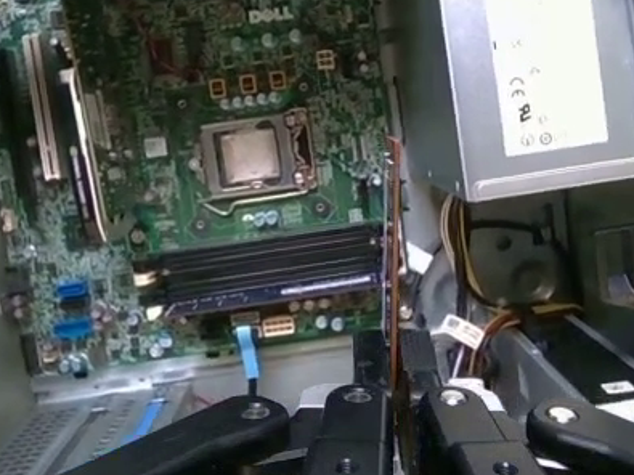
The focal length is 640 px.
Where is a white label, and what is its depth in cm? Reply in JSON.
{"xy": [540, 8], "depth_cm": 25.2}
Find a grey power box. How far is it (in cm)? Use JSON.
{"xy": [522, 71], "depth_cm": 25.3}
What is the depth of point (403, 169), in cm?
40.7
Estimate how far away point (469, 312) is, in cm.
40.4
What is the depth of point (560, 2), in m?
0.253
